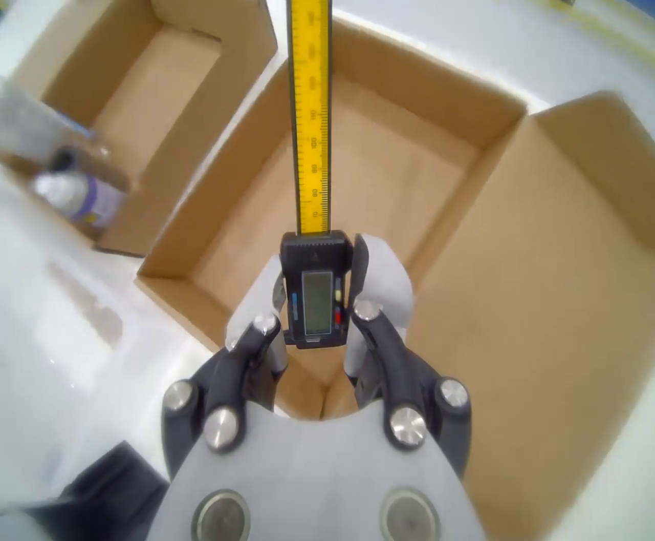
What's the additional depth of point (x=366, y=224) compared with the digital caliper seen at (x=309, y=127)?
17.1 cm

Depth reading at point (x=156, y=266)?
23.7 cm

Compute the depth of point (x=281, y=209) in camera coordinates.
27.9 cm

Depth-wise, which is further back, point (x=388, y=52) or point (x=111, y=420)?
Point (x=111, y=420)

